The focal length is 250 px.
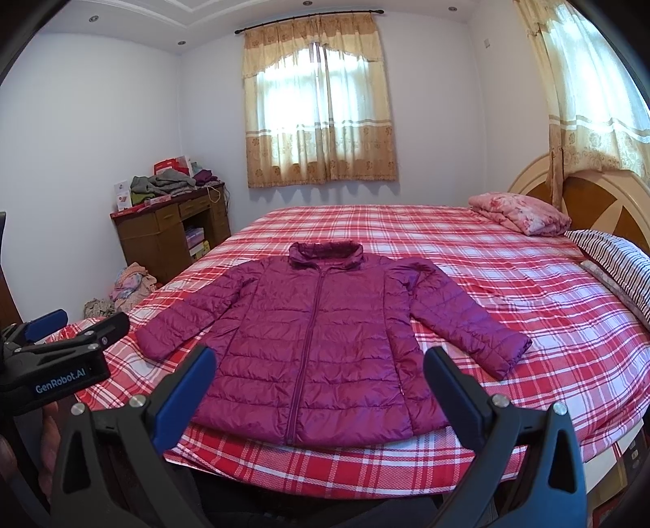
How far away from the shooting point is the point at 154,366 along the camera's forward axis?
0.343 meters

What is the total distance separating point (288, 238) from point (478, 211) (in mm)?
1047

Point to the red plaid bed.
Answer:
(548, 325)

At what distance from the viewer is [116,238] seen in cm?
148.9

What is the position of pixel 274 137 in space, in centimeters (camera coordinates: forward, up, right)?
(196.2, 126.4, -37.1)

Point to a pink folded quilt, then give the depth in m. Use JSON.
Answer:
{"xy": [519, 213], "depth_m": 0.823}

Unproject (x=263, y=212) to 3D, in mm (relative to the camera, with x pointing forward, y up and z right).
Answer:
(2353, 649, -515)

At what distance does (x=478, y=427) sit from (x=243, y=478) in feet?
0.842

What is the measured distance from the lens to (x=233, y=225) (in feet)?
8.061

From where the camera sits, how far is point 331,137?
1868mm

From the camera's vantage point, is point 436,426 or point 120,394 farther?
point 120,394

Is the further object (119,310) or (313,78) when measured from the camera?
(313,78)

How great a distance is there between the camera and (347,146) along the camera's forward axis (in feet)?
6.223

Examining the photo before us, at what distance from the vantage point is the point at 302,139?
1933mm

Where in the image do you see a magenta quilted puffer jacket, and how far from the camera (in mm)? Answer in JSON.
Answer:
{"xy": [321, 336], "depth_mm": 385}

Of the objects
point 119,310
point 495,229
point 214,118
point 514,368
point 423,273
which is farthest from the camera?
point 214,118

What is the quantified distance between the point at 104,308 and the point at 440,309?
1.915 metres

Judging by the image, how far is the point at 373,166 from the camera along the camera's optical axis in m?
1.935

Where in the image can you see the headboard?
(601, 202)

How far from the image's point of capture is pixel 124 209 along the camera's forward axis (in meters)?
1.420

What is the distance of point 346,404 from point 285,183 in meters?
2.158

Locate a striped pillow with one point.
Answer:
(614,260)
